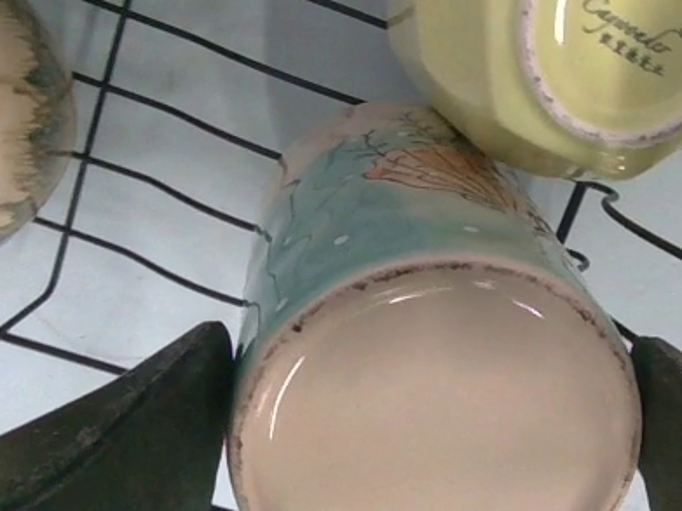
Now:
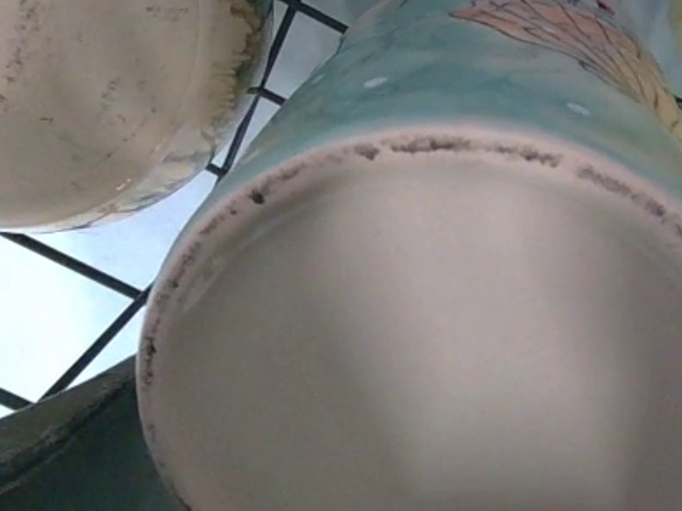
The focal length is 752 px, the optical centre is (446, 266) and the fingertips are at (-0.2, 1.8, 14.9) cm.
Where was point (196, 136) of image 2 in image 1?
[3, 189]
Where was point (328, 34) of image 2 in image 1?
[155, 114]
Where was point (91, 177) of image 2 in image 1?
out of view
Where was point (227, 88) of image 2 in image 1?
[23, 149]
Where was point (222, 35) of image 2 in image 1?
[8, 110]
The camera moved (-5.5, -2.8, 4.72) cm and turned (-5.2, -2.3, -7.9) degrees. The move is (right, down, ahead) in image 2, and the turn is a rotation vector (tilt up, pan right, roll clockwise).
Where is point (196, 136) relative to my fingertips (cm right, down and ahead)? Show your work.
Same point in image 1: (3, 189)
Lens distortion: small
Without the rotation = (3, 189) rotated by (5.2, 2.3, 7.9) degrees = (55, 64)
Parallax in x = 55 − 196 = -141 px
Pixels from centre = 55 − 446 = -391 px
Depth = (focal length × move right − pixels from centre × move ahead) ÷ parallax = (752 × (-5.5) − (-391) × 4.72) ÷ (-141) = (-4136 − (-1845.52)) ÷ (-141) = -2290.48 ÷ (-141) = 16.2 cm
Right of the camera = (x − centre x) × depth ÷ focal length = (196 − 446) × 16.2 ÷ 752 = -5.4 cm
Down from the camera = (y − centre y) × depth ÷ focal length = (136 − 266) × 16.2 ÷ 752 = -2.8 cm
Offset = (right, down, depth) − fingertips = (-5.4, -2.8, 16.2) − (-0.2, 1.8, 14.9) = (-5.2, -4.6, 1.3) cm
Between the fingers? no
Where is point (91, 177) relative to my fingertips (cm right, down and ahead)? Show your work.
Same point in image 1: out of view, so can't triangulate
Estimated depth ≈ 14.2 cm
Right of the camera = (x − centre x) × depth ÷ focal length = (91 − 446) × 14.2 ÷ 752 = -6.7 cm
Down from the camera = (y − centre y) × depth ÷ focal length = (177 − 266) × 14.2 ÷ 752 = -1.7 cm
Offset = (right, down, depth) − fingertips = (-6.7, -1.7, 14.2) − (-0.2, 1.8, 14.9) = (-6.5, -3.5, -0.7) cm
Between the fingers? no
